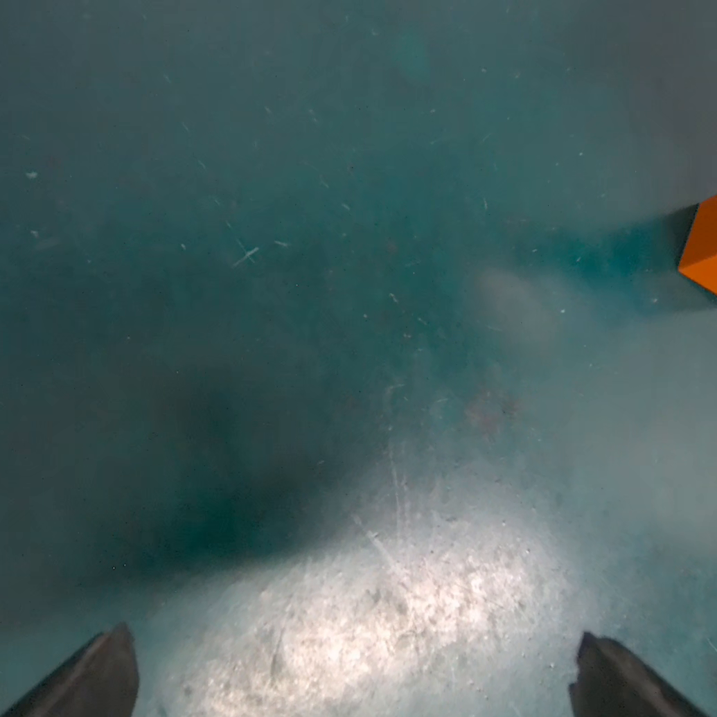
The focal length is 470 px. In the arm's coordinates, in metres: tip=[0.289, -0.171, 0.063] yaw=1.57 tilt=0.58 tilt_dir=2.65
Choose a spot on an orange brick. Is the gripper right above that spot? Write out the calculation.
Orange brick: pixel (706, 267)
Spot straight below the gripper: (309, 583)
Error right in the image ~ 0.153 m
Error up in the image ~ 0.103 m
Image right, in the arm's axes = (cos(yaw), sin(yaw)) = (cos(1.57), sin(1.57)) = (0.001, 1.000)
Image up, in the arm's axes = (-sin(yaw), cos(yaw)) = (-1.000, 0.001)
Move = error right * image right + error up * image up = 0.153 * (0.001, 1.000) + 0.103 * (-1.000, 0.001) = (-0.103, 0.153) m
Goal = tip + move = (0.289, -0.171) + (-0.103, 0.153) = (0.186, -0.018) m
Length of the move = sqrt((-0.103)**2 + 0.153**2) = 0.184 m
Lined up (within 0.02 m)? 0.184 >= 0.02, so no
